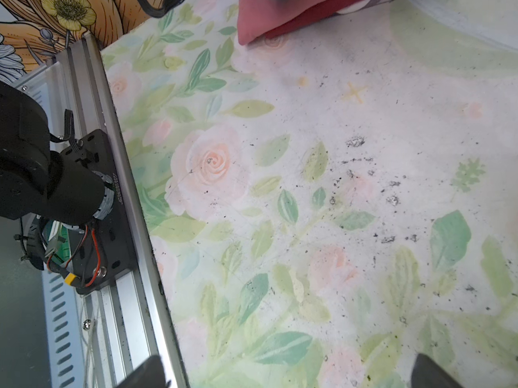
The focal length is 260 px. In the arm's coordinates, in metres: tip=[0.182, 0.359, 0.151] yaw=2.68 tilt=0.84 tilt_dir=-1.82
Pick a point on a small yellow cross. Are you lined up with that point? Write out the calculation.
Small yellow cross: pixel (354, 92)
Spot straight below the gripper: (324, 340)
Error right in the image ≈ 0.048 m
Error up in the image ≈ 0.238 m
Image right, in the arm's axes = (cos(yaw), sin(yaw)) = (cos(2.68), sin(2.68)) = (-0.895, 0.445)
Image up, in the arm's axes = (-sin(yaw), cos(yaw)) = (-0.445, -0.895)
Move = error right * image right + error up * image up = 0.048 * (-0.895, 0.445) + 0.238 * (-0.445, -0.895) = (-0.149, -0.192) m
Target = tip + move = (0.182, 0.359) + (-0.149, -0.192) = (0.033, 0.167) m
Length of the move = sqrt((-0.149)^2 + (-0.192)^2) = 0.243 m
Lined up (within 0.02 m)? 0.243 >= 0.02, so no
